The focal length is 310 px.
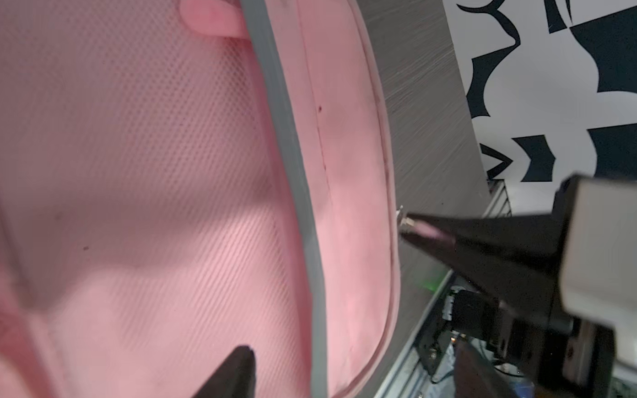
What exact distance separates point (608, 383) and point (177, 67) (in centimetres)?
21.2

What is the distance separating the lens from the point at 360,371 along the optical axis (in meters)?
0.163

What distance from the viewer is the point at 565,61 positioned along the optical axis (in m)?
0.462

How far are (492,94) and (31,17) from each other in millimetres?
647

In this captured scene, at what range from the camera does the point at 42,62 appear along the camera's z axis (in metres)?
0.109

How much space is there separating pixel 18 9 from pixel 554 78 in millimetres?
643

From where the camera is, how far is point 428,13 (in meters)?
0.465

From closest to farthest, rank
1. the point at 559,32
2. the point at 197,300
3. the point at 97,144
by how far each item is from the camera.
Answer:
the point at 97,144 → the point at 197,300 → the point at 559,32

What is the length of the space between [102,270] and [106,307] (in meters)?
0.014

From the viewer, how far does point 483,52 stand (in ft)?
1.780

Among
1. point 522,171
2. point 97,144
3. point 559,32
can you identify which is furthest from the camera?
point 522,171

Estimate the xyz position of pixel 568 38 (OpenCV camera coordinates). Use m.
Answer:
(0.401, -0.240, 0.446)

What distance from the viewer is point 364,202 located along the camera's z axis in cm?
15.9

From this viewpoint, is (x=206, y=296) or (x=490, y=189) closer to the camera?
(x=206, y=296)

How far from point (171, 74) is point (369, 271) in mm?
121

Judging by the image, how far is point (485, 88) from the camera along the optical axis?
57.1 cm

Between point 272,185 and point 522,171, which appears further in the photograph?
point 522,171

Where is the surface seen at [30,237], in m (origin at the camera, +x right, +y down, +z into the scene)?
(-0.096, 0.012, 0.115)

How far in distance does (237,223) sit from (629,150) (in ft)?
2.121

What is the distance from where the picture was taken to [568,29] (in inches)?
17.35

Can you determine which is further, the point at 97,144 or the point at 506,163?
the point at 506,163

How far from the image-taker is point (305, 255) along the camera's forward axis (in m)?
0.140

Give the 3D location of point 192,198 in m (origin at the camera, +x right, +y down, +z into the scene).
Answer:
(-0.050, 0.000, 0.131)
